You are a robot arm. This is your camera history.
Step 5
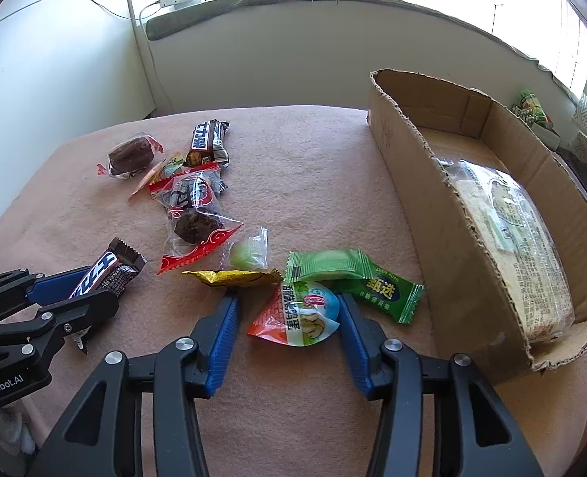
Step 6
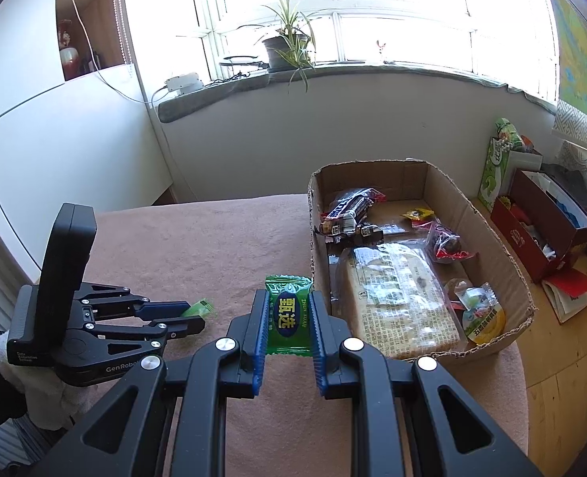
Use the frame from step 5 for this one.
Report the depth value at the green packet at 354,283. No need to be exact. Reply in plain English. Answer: The green packet at 354,283 sits 0.12 m from the camera.
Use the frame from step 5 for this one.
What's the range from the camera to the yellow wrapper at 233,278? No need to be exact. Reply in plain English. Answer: The photo places the yellow wrapper at 233,278 at a depth of 0.11 m.
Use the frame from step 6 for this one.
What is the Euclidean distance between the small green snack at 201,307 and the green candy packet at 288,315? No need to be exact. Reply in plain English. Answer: The distance of the small green snack at 201,307 from the green candy packet at 288,315 is about 0.14 m.
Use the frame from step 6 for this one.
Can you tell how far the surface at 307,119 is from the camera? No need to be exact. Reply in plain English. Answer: The distance between the lens and the surface at 307,119 is 0.66 m.
